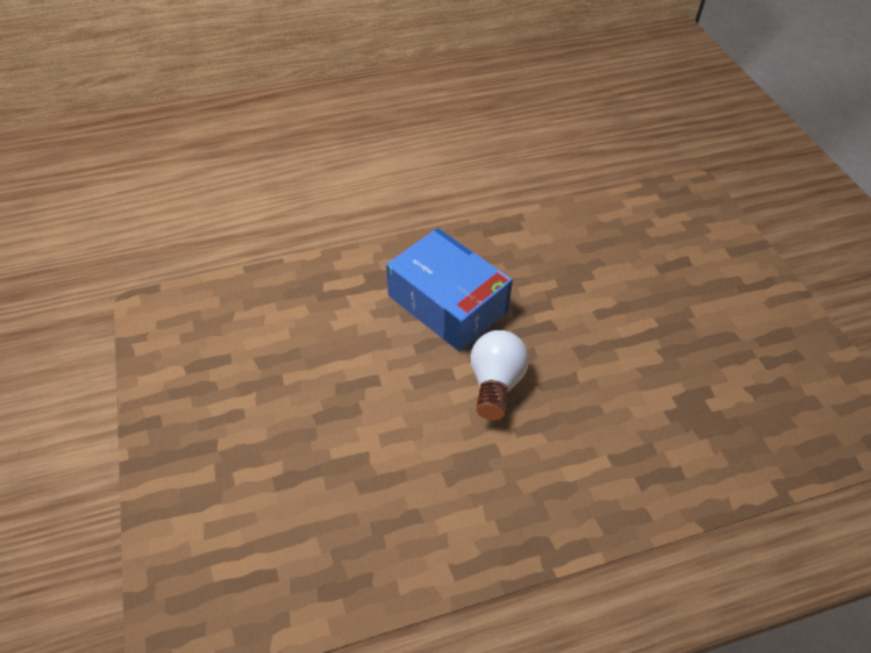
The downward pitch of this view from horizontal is 52 deg.
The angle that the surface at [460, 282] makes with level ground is 0 deg.
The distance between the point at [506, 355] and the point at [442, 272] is 4.5 in.
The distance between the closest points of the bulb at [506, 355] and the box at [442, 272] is 0.7 in.
